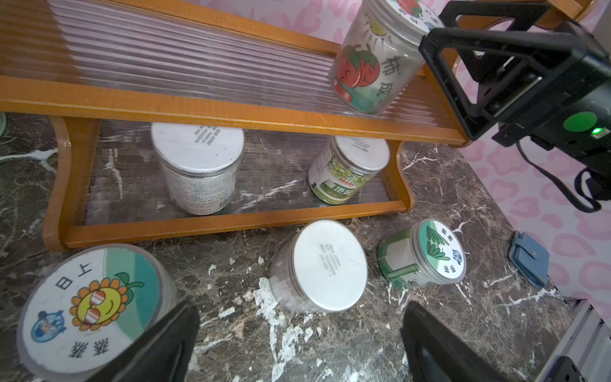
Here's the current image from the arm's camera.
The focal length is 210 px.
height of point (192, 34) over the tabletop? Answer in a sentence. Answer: Measured up from the tabletop, point (192, 34) is at 156 millimetres.
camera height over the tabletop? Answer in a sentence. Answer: The camera is 294 millimetres above the tabletop.
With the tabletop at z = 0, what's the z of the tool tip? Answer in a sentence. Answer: The tool tip's height over the tabletop is 193 millimetres.
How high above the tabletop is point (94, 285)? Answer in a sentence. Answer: Relative to the tabletop, the height of point (94, 285) is 85 millimetres.
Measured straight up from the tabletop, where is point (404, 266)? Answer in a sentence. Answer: Measured up from the tabletop, point (404, 266) is at 48 millimetres.
